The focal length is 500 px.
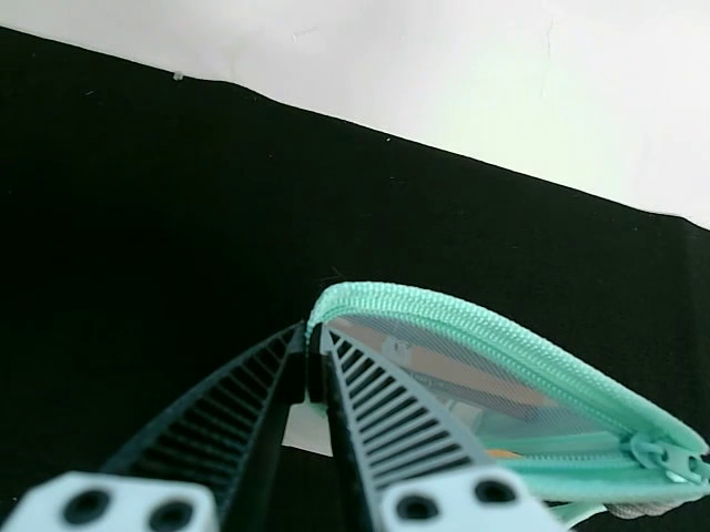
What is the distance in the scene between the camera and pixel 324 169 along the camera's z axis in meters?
0.282

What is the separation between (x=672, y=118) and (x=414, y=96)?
6.90 inches

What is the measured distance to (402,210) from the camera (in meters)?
0.283

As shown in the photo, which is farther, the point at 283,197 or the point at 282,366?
the point at 283,197

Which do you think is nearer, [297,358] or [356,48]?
[297,358]

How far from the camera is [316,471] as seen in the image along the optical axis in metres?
0.241

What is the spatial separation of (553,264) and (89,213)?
253mm

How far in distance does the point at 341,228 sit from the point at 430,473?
0.198m

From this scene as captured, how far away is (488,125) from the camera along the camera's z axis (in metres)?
0.316

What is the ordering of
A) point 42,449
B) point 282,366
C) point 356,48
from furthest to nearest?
point 356,48, point 42,449, point 282,366

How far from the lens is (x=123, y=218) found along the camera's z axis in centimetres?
25.9

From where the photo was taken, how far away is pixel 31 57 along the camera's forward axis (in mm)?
275

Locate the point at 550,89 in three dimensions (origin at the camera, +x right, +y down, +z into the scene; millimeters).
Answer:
(128, -114, 328)

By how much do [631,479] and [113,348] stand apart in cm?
22.1

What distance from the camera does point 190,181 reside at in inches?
10.63

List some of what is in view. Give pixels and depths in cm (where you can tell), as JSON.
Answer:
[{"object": "zipper slider", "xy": [655, 454], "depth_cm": 15.7}, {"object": "zipper band", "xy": [499, 349]}]

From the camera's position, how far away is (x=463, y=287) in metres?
0.277

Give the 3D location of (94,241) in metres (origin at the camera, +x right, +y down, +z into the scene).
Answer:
(-0.131, -0.012, 0.254)
